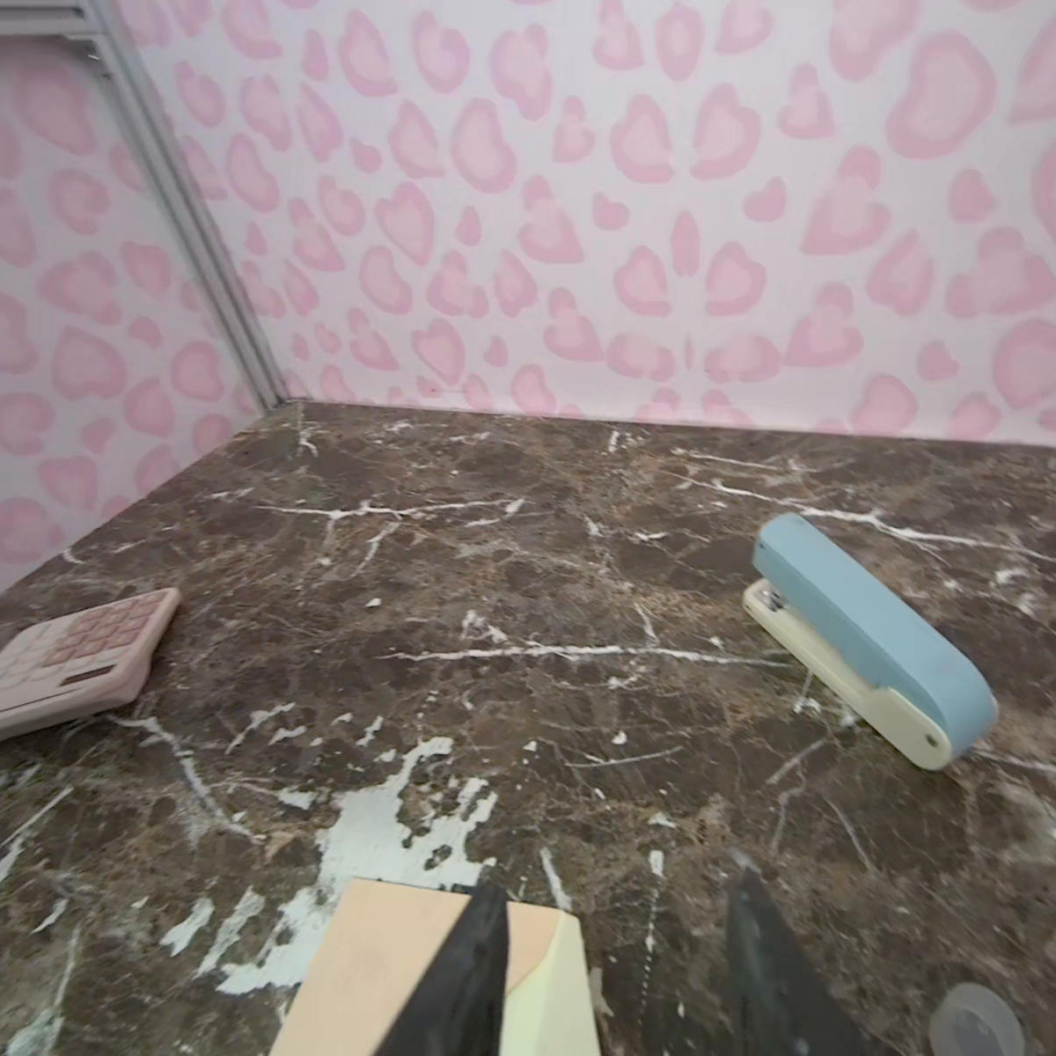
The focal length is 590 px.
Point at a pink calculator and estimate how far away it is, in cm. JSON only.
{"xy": [69, 669], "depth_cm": 40.7}
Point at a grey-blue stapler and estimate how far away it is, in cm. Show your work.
Pixel: (885, 662)
Endpoints: (826, 684), (901, 600)
Span in pixels = sqrt((901 - 826)^2 + (684 - 600)^2) = 113 px
Physical span ≈ 6.3 cm
Distance = focal length * physical span / span in pixels = 590 * 6.3 / 113 = 32.9 cm
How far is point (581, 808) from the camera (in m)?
0.313
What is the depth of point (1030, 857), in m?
0.269
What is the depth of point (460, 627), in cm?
42.5
